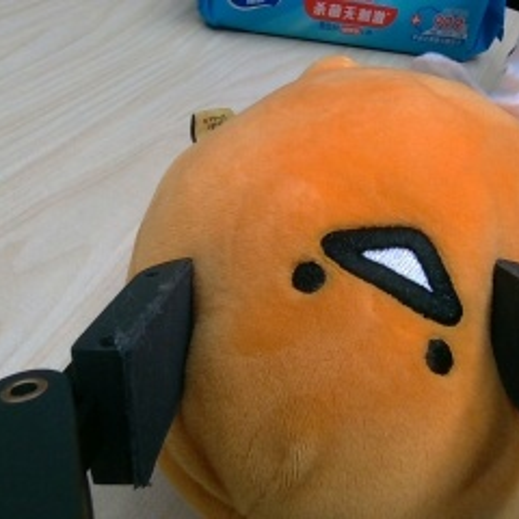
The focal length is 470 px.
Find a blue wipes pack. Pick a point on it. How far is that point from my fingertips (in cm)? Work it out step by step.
Where the fingertips would meet: at (338, 290), depth ~ 11.4 cm
Blue wipes pack: at (453, 27), depth ~ 30.9 cm
Ahead = object depth - fingertip depth = 30.9 - 11.4 = 19.5 cm
Right of the fingertips ~ 9.3 cm
Down from the fingertips ~ -16.2 cm
Total distance = sqrt(ahead**2 + right**2 + down**2) = sqrt(19.5**2 + 9.3**2 + (-16.2)**2) = 27.0 cm
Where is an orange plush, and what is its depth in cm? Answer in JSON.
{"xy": [344, 208], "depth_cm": 8.6}
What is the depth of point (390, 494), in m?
0.077
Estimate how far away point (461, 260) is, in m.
0.087
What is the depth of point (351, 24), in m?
0.304
